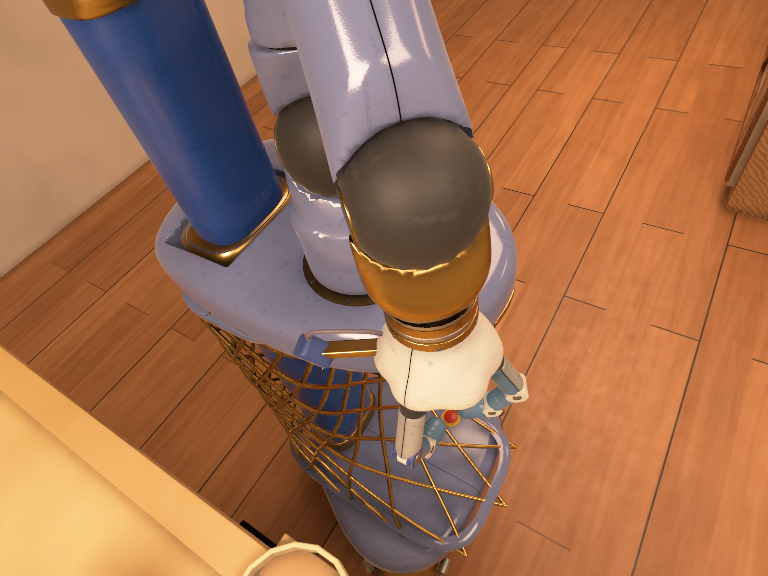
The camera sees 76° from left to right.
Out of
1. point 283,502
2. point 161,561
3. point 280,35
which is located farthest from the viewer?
point 283,502

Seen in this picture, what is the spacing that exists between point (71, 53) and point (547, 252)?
2.235m

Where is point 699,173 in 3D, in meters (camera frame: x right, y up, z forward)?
(1.263, 0.458, 1.964)

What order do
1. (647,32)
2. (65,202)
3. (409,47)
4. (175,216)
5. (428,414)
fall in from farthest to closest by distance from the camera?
1. (647,32)
2. (65,202)
3. (428,414)
4. (175,216)
5. (409,47)

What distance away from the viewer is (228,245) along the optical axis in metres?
0.667

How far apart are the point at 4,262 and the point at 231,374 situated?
1374 mm

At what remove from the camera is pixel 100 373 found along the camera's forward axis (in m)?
1.813

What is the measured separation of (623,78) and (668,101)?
27.8cm

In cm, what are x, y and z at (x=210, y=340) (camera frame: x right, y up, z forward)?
(-64.6, -19.6, 182.8)

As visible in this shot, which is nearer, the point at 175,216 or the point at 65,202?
the point at 175,216

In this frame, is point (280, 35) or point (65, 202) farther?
point (65, 202)

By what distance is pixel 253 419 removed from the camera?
1596 millimetres

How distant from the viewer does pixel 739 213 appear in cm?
180.6

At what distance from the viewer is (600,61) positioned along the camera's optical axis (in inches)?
101.51

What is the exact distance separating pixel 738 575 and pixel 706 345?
635mm

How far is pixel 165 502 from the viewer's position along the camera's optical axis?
511mm

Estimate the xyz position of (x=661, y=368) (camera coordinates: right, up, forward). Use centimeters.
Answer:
(84.0, -24.4, 148.5)

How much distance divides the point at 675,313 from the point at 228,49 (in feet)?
8.838

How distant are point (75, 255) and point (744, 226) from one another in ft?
9.082

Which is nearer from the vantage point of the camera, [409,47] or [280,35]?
[409,47]

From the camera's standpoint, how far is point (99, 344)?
1903 millimetres

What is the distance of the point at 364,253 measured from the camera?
25.0cm

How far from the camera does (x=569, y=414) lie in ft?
4.732
